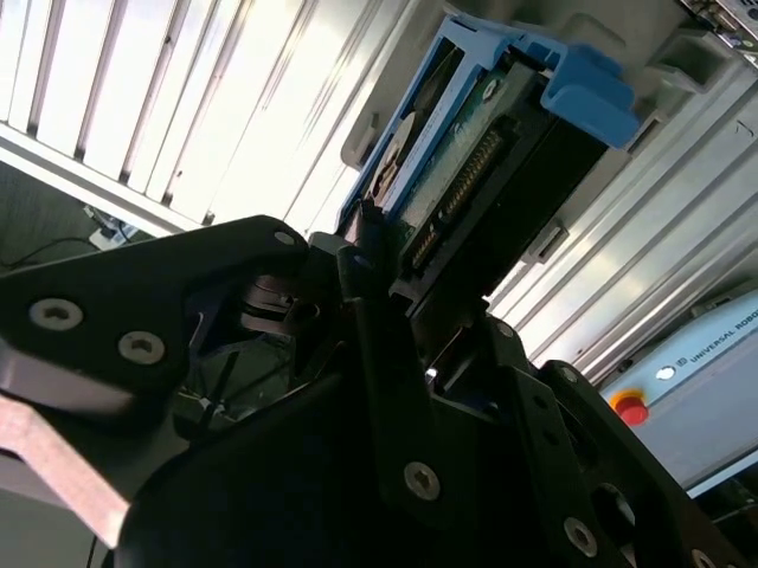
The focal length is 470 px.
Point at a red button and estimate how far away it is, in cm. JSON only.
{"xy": [633, 411], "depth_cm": 46.5}
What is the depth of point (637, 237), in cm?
43.0
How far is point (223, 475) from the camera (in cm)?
6.1
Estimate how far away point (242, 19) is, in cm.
34.8
